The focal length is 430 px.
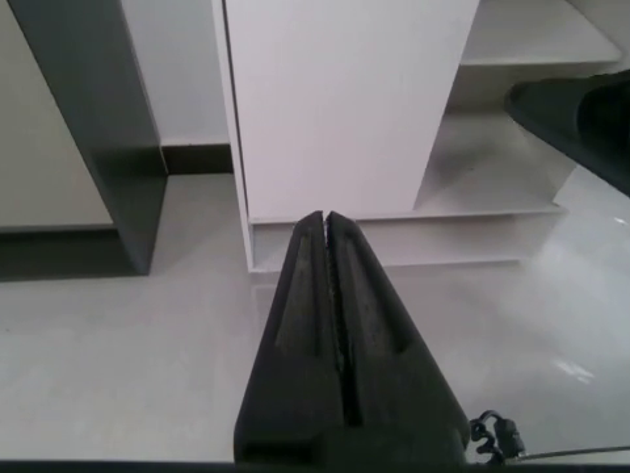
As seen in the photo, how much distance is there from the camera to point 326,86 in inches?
18.84

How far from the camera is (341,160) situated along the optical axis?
56.5cm

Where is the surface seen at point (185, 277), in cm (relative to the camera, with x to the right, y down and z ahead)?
(-22.5, 7.2, 73.0)

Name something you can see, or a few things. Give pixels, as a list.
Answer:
- slippers (601, 125)

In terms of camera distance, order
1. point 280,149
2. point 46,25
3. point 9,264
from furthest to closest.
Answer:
1. point 9,264
2. point 280,149
3. point 46,25

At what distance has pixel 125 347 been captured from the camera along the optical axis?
646mm

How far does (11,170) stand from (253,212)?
317 mm

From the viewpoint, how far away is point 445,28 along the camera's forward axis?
17.58 inches

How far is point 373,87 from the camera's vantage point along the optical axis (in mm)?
488

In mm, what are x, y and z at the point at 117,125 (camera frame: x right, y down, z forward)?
(-291, -163, 613)

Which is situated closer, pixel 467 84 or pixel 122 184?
pixel 122 184

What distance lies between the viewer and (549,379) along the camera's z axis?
665 mm

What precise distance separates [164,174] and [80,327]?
0.344 m

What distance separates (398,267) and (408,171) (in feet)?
0.768

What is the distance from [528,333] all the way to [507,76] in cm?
45.0

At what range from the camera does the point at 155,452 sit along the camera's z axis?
0.553 metres

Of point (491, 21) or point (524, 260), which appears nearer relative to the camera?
point (491, 21)

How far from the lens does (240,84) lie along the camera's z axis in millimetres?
464
